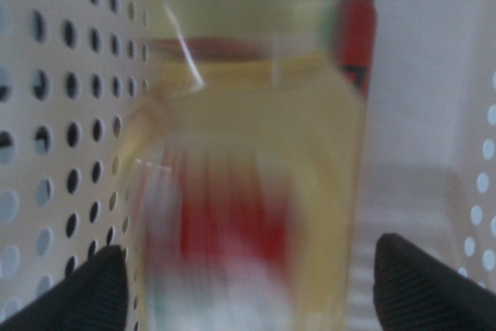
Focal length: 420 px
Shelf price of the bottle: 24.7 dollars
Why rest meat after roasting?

Resting helps the meat hold on to its juices when it is cut.

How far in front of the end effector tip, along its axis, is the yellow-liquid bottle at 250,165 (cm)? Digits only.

10.0

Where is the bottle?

The bottle is in the white container with holes.

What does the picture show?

A blurry close-up of a yellowish bottle with a red patch on its front, inside a white container with holes in its sides, with dark gripper tips at the bottom edge.

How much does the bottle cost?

The bottle costs 24.7 dollars.

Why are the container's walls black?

They're white, not black.

